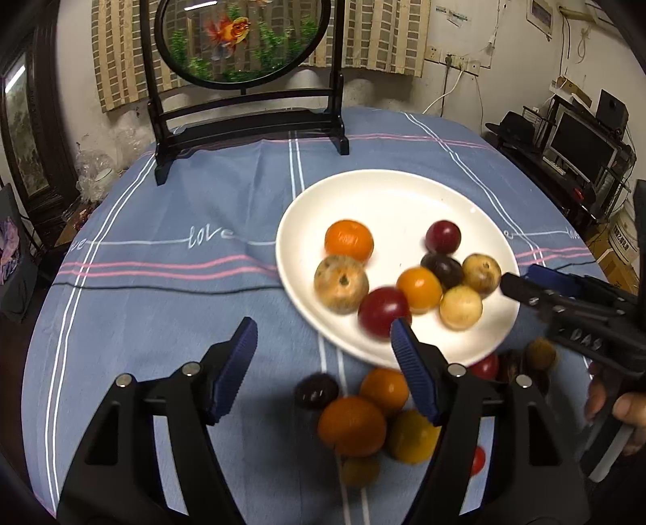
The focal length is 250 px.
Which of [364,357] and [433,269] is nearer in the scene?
[364,357]

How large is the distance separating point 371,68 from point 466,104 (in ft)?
2.00

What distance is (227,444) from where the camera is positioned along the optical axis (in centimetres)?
13.1

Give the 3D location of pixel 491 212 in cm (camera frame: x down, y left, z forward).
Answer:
(-6.6, -25.6, 30.8)

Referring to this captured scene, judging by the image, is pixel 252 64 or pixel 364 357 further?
pixel 252 64

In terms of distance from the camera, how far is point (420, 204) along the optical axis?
298mm

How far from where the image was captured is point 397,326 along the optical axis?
0.362 ft

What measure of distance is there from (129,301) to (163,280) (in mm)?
47

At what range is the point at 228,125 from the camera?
392 millimetres

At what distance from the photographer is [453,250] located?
23.3 cm

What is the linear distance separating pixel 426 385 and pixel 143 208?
1.303 ft

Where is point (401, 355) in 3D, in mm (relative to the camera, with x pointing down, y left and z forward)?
(45, -35, 102)

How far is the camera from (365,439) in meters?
0.12

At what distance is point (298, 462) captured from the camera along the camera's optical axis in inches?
5.03

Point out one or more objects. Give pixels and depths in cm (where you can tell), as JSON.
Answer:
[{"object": "round goldfish panel", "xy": [242, 40]}, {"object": "monitor", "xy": [582, 150]}, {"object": "yellow-orange fruit", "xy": [419, 289], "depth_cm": 18.6}, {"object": "dark plum", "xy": [442, 269], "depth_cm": 19.6}, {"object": "dark cable", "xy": [161, 288]}, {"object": "white plate", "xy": [388, 202], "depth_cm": 29.9}]

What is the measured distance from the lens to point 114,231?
0.26 metres

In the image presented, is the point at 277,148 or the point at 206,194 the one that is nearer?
the point at 206,194

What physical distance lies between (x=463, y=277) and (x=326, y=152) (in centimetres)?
32.2
